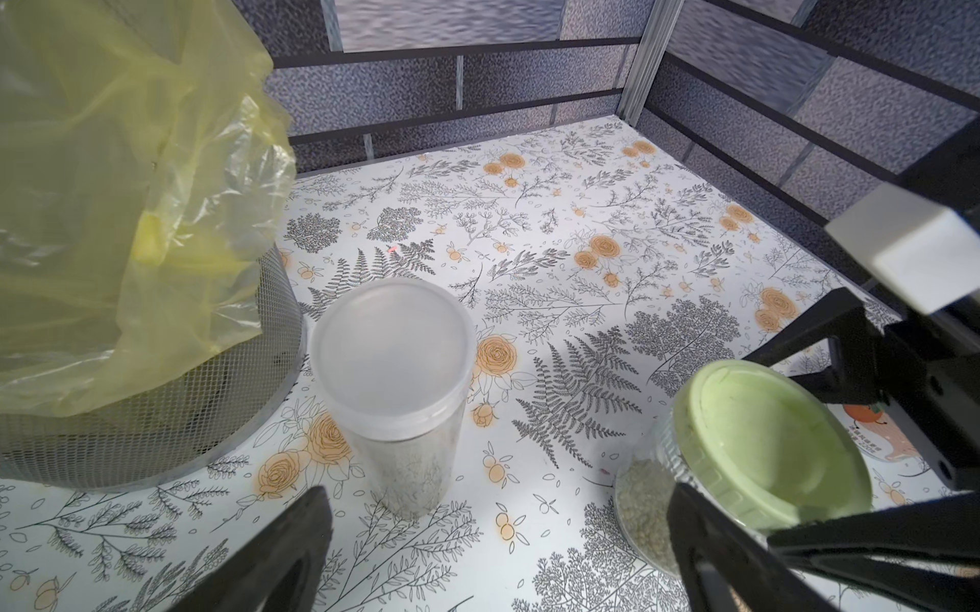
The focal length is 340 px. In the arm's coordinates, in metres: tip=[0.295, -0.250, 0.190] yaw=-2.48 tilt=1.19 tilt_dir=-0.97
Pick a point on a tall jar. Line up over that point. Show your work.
Tall jar: pixel (392, 381)
Where the gripper would land: (462, 571)
Error right in the picture: about -0.033 m
Error up in the picture: about 0.029 m
Picture right, in the arm's axes = (cos(yaw), sin(yaw)) = (cos(-2.48), sin(-2.48)) = (-0.789, -0.614)
Picture up, in the arm's axes = (-sin(yaw), cos(yaw)) = (0.614, -0.789)
Move = error right * picture right + error up * picture up = -0.033 * (-0.789, -0.614) + 0.029 * (0.614, -0.789) = (0.044, -0.003) m
Target = tip + move = (0.295, -0.250) + (0.044, -0.003) = (0.339, -0.253) m
Distance to move = sqrt(0.044^2 + (-0.003)^2) = 0.044 m
Lined up before the move (within 0.02 m)? 0.044 >= 0.02, so no
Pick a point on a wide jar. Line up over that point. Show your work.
Wide jar: pixel (652, 493)
Where the gripper would land: (462, 571)
Error right in the picture: about 0.104 m
Error up in the picture: about 0.028 m
Picture right, in the arm's axes = (cos(yaw), sin(yaw)) = (cos(-2.48), sin(-2.48)) = (-0.789, -0.614)
Picture up, in the arm's axes = (-sin(yaw), cos(yaw)) = (0.614, -0.789)
Move = error right * picture right + error up * picture up = 0.104 * (-0.789, -0.614) + 0.028 * (0.614, -0.789) = (-0.065, -0.086) m
Target = tip + move = (0.295, -0.250) + (-0.065, -0.086) = (0.230, -0.336) m
Distance to move = sqrt((-0.065)^2 + (-0.086)^2) = 0.108 m
Lined up before the move (within 0.02 m)? 0.108 >= 0.02, so no
